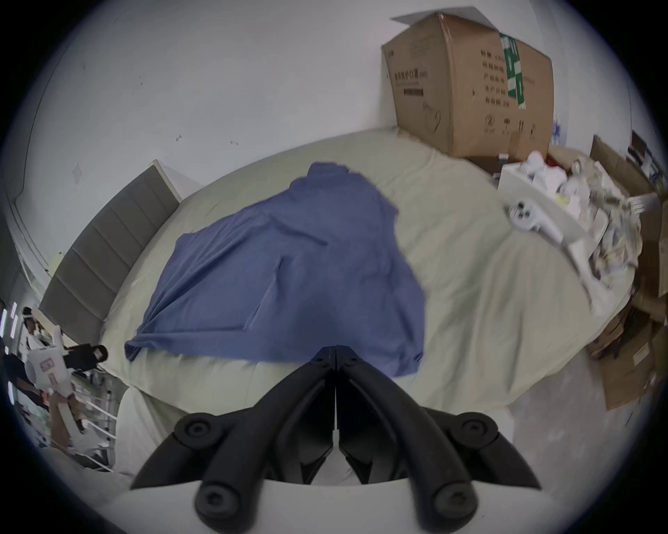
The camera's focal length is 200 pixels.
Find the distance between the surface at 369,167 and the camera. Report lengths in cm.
52.8 centimeters

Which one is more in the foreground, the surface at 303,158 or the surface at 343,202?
The surface at 343,202

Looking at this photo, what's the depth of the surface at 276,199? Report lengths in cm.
51.1 centimeters

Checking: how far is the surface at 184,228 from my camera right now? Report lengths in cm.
63.9 centimeters

